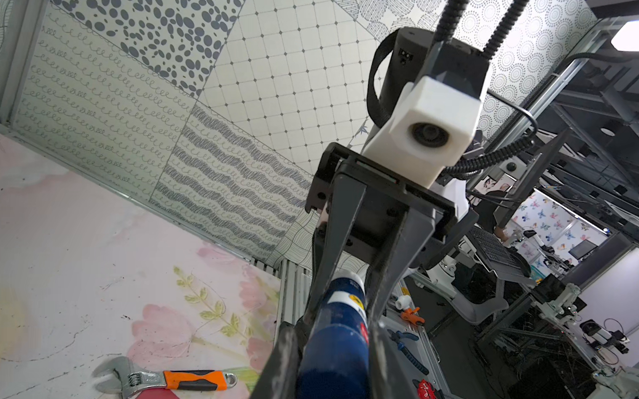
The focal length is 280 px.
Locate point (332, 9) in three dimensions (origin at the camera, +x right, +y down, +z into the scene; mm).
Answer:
(29, -383, 585)

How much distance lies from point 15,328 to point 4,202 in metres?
0.233

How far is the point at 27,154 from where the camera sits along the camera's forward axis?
1.995 feet

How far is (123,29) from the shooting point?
0.601 meters

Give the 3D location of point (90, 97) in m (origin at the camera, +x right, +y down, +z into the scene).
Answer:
(-0.522, -0.220, 0.660)

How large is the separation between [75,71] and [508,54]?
0.990 meters

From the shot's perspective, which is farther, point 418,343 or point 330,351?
point 418,343

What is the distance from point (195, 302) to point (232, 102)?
41.6 centimetres

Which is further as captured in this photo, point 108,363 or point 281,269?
point 281,269

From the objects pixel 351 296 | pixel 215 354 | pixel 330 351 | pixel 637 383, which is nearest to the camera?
pixel 330 351

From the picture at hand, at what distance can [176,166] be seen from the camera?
0.734 m

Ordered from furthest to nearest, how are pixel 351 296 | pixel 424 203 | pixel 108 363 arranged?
pixel 108 363 > pixel 424 203 > pixel 351 296

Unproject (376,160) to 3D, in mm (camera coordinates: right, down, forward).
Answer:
(42, -27, 205)

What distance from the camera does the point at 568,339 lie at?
7.842 feet

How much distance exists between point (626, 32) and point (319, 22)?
0.631 metres

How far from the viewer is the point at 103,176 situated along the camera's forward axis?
74.5 centimetres

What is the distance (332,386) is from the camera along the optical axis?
8.8cm

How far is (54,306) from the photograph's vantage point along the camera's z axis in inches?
17.69

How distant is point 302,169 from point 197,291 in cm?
35.4

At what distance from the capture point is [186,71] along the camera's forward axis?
63.7cm

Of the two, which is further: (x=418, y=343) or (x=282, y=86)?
(x=418, y=343)

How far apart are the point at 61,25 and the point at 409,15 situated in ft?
2.418

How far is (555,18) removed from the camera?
1.995 feet
